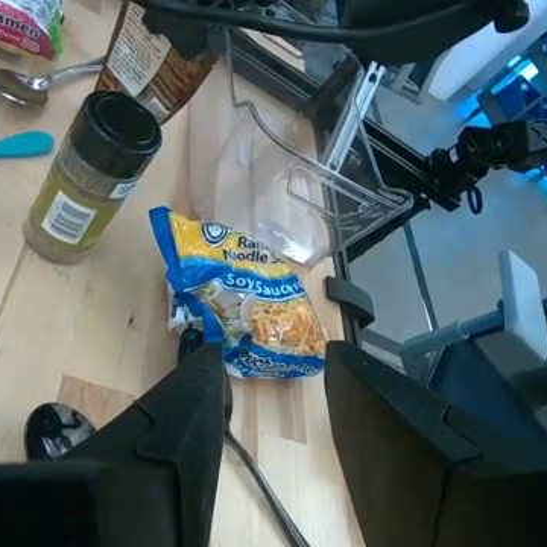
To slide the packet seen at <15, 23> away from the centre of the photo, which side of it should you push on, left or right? Right.
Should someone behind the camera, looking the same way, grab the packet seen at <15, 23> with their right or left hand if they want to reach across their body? Right.
